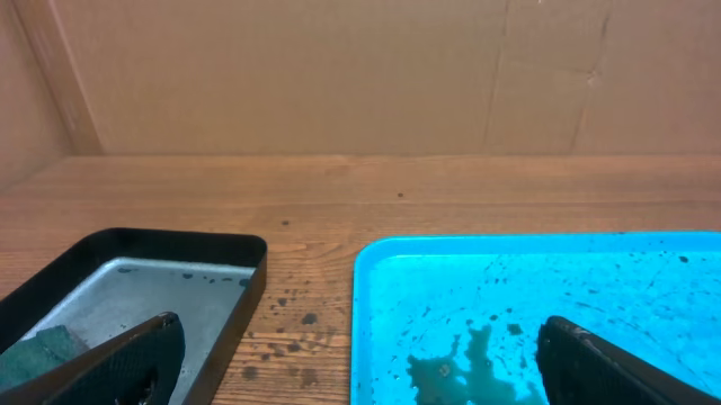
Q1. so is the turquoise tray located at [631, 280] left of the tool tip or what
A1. No.

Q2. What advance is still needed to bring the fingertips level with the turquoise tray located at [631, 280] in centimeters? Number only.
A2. 20.1

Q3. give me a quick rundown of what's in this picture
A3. there's a wood-grain surface with a bright blue tray on the right and a black-rimmed tray with a silvery-grey base on the left, which has a crumpled dark green cloth-like thing in it. dark splotches are scattered over the surface and both trays, and plain brown cardboard-like panels stand behind. two dark gripper fingers poke in from the bottom edge.

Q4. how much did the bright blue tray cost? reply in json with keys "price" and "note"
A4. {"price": null, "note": "can't tell the price from the photo"}

